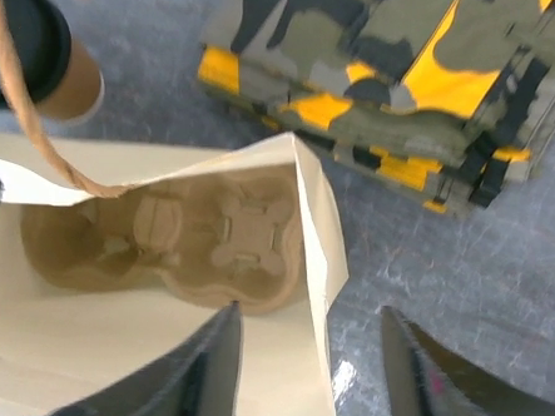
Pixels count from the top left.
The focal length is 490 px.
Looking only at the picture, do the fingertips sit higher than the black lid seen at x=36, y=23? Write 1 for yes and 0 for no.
0.

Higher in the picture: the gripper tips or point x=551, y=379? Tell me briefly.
In the picture, the gripper tips appear higher than point x=551, y=379.

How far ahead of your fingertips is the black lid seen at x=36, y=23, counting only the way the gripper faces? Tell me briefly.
Approx. 24.8 centimeters.

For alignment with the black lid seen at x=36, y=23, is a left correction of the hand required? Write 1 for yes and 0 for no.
1

